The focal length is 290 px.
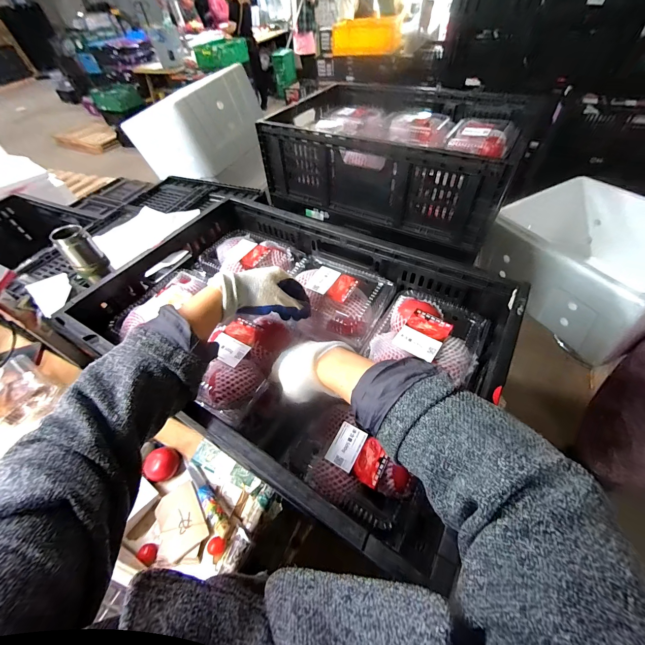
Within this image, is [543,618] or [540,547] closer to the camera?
[543,618]

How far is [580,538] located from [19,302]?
898 millimetres

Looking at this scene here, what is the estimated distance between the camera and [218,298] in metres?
0.36

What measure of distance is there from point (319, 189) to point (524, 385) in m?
1.61

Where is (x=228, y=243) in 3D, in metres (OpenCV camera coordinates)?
(-0.199, -0.168, 0.617)

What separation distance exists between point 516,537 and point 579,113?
1.75m

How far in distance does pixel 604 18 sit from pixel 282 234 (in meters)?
1.87

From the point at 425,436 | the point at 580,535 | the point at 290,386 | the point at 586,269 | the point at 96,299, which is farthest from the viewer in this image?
the point at 586,269

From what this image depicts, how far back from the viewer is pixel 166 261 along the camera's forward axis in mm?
680

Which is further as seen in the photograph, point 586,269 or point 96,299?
point 586,269

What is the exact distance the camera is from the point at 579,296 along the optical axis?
76.3 cm

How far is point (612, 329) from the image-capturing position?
2.308 feet

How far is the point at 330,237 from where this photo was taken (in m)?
0.54

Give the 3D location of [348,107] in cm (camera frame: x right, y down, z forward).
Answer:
(7.9, -64.8, 87.4)

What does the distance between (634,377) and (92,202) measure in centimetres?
200.6

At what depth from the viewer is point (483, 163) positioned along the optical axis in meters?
0.51

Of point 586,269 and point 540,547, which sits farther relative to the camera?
point 586,269

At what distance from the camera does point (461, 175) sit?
0.56 meters

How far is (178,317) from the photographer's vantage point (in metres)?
0.33

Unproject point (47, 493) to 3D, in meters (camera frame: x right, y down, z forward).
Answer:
(-0.195, 0.121, 0.206)

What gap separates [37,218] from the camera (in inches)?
45.57

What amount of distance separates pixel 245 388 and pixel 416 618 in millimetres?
300

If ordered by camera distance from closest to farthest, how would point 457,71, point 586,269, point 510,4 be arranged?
point 586,269, point 510,4, point 457,71
